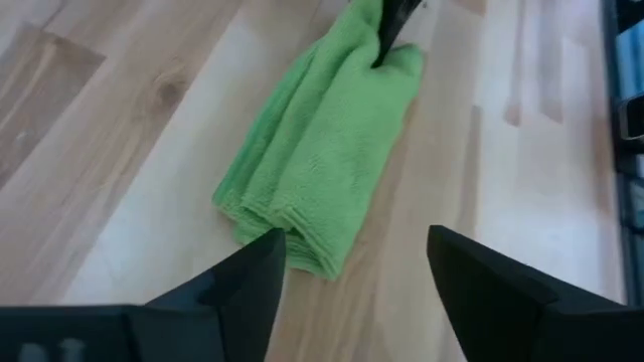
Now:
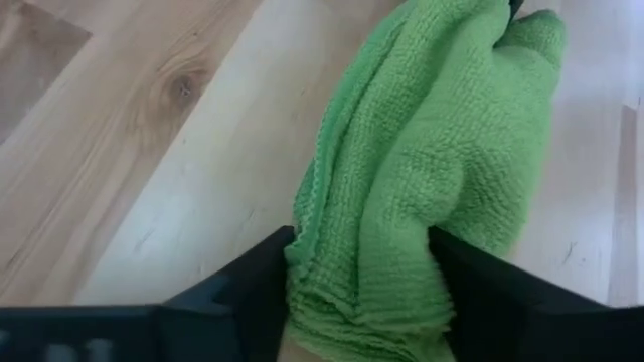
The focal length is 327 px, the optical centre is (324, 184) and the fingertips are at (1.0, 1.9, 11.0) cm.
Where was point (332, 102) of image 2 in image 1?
[269, 100]
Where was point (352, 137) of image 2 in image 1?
[282, 121]
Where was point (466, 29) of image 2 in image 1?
[350, 57]
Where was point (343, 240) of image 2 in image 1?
[268, 180]
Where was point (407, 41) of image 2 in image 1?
[317, 64]
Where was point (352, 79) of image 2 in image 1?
[282, 88]
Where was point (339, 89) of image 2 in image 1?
[274, 93]
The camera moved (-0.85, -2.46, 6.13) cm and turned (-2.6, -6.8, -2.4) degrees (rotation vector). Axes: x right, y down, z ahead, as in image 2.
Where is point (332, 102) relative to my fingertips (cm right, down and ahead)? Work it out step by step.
Same point in image 1: (269, 100)
Lens distortion: small
Corrected for the turn = (269, 100) rotated by (2.6, 6.8, 2.4) degrees = (312, 84)
Parallax in x = 312 - 332 = -20 px
Pixels from centre = 312 - 324 = -12 px
Depth = (focal length * move right - pixels from centre * move ahead) / parallax = (327 * (-0.85) - (-12) * 6.13) / (-20) = (-277.95 - (-73.56)) / (-20) = -204.39 / (-20) = 10.2 cm
Right of the camera = (x - centre x) * depth / focal length = (332 - 324) * 10.2 / 327 = 0.2 cm
Down from the camera = (y - centre y) * depth / focal length = (102 - 184) * 10.2 / 327 = -2.6 cm
From the fingertips = (right, down, depth) - fingertips = (0.2, -2.6, 10.2) - (1.0, 1.9, 11.0) = (-0.8, -4.5, -0.8) cm
If I closed now, would that point be between the fingertips? no
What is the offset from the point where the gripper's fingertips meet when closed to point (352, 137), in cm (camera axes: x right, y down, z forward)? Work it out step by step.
Same point in image 1: (282, 121)
Lens distortion: small
Corrected for the turn = (282, 121) rotated by (2.6, 6.8, 2.4) degrees = (324, 105)
Parallax in y = 105 - 137 = -32 px
Pixels from centre = 105 - 184 = -79 px
Depth = (focal length * move down - pixels from centre * move ahead) / parallax = (327 * (-2.46) - (-79) * 6.13) / (-32) = (-804.42 - (-484.27)) / (-32) = -320.15 / (-32) = 10.0 cm
Right of the camera = (x - centre x) * depth / focal length = (352 - 324) * 10.0 / 327 = 0.9 cm
Down from the camera = (y - centre y) * depth / focal length = (137 - 184) * 10.0 / 327 = -1.4 cm
From the fingertips = (right, down, depth) - fingertips = (0.9, -1.4, 10.0) - (1.0, 1.9, 11.0) = (-0.1, -3.3, -1.0) cm
If I closed now, would that point be between the fingertips? no
